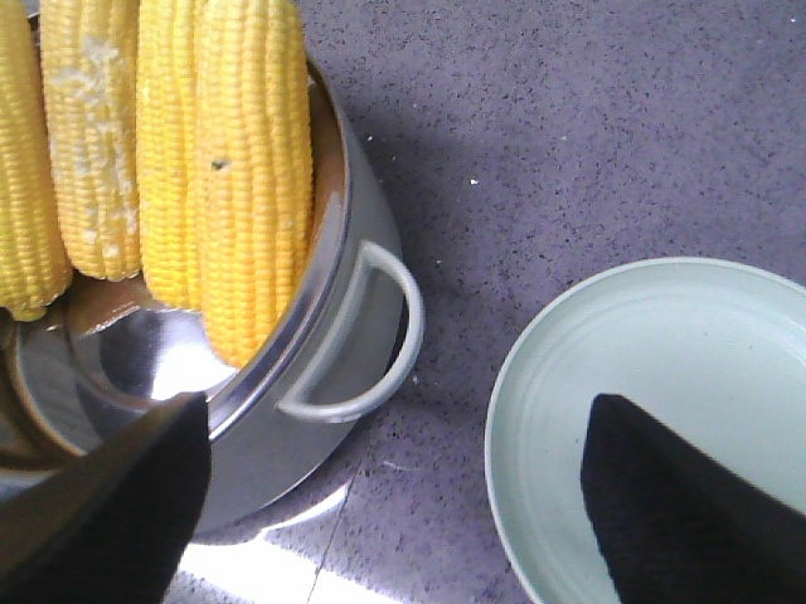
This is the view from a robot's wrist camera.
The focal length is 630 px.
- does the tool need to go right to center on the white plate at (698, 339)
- Yes.
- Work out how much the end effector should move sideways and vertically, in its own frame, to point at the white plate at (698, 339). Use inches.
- Right 5.9 inches and down 2.8 inches.
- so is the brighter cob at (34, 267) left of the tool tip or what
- Yes.
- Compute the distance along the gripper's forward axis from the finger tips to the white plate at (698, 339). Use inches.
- ~7.4 inches.
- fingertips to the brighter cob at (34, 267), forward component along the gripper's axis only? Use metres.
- ~0.191 metres.
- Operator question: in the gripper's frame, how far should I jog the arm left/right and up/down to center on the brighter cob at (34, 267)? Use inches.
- Left 7.1 inches and down 1.3 inches.
